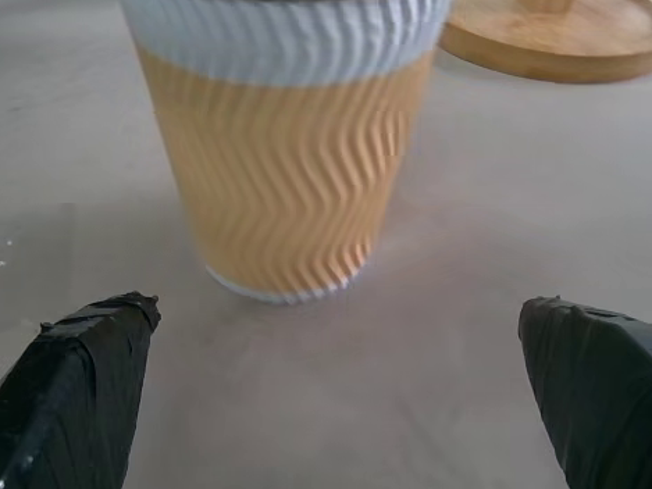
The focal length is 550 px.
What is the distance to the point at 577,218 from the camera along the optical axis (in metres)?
0.183

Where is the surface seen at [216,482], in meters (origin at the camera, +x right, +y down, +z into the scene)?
(-0.022, 0.047, 0.106)

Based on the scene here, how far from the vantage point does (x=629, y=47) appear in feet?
0.850

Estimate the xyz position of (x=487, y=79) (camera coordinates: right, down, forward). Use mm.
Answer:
(70, -72, 250)

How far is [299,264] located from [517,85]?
0.525ft

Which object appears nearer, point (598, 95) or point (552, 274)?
point (552, 274)

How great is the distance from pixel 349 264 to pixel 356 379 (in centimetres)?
3.3

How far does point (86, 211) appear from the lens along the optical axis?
170mm

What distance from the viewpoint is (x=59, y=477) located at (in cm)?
6.0

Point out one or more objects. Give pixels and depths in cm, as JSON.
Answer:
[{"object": "cup", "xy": [289, 100], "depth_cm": 9.9}]

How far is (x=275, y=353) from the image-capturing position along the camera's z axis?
5.30 inches

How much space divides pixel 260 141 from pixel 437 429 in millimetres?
74

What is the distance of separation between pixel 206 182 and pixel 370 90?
0.042 metres

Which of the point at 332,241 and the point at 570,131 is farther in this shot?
the point at 570,131

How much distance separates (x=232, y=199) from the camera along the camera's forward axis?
0.121m

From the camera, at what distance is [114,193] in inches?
6.96

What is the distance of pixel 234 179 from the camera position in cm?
11.6

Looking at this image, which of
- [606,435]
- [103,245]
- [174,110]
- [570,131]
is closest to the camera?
[606,435]
